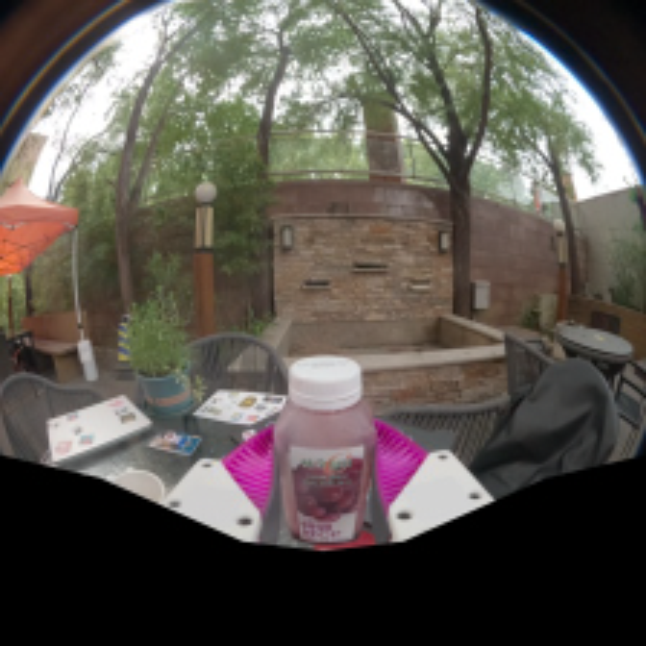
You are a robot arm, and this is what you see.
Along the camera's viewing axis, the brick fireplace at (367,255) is 3323 mm out.
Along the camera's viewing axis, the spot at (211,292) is 2482 mm out.
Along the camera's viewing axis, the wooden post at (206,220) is 2318 mm out.
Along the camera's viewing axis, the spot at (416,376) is 1491 mm out.
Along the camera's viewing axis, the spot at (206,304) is 2436 mm out.
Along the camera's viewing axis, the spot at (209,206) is 2325 mm out.
